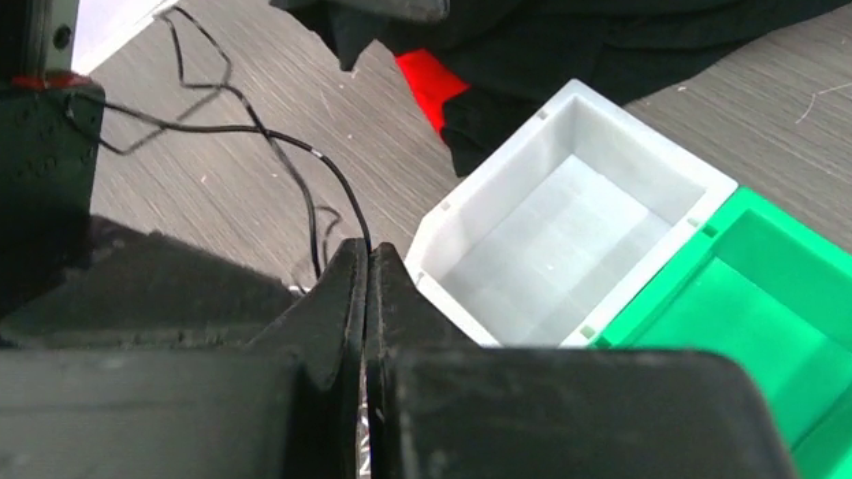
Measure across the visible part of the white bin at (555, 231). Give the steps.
Real size ≈ 11.8 cm
Edge pixels: (492, 156), (636, 292)
Size in the image = √((636 - 492)² + (292 - 156)²) = 198 px
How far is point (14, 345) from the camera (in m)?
0.112
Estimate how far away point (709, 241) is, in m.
0.325
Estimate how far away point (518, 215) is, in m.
0.440
